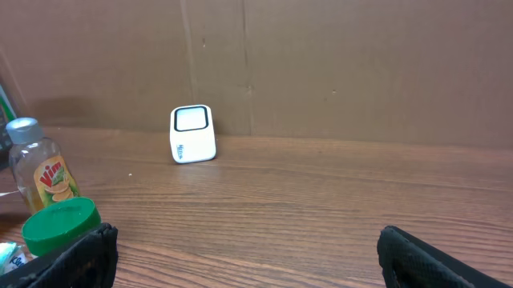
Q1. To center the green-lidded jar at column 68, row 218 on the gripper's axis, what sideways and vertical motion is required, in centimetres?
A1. The sideways and vertical offset from the gripper's axis to the green-lidded jar at column 68, row 218 is 19.6 centimetres to the left and 11.4 centimetres down.

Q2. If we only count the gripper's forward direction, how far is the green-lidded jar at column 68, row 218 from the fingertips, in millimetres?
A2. For the fingertips to be even with the green-lidded jar at column 68, row 218, the arm must advance 141 millimetres.

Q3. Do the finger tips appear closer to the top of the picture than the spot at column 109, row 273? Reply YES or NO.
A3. YES.

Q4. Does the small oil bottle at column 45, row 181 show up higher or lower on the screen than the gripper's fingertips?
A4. The small oil bottle at column 45, row 181 is higher in the picture.

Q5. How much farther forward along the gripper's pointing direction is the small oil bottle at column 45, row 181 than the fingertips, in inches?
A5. Only counting the approach direction, the small oil bottle at column 45, row 181 is forward of the fingertip plane by 8.3 inches.

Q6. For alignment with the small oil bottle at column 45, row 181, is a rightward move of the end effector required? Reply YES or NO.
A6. NO

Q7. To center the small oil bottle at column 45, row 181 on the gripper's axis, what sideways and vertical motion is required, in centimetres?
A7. The alignment correction needed for the small oil bottle at column 45, row 181 in the tool frame is 27.4 centimetres to the left and 11.4 centimetres down.

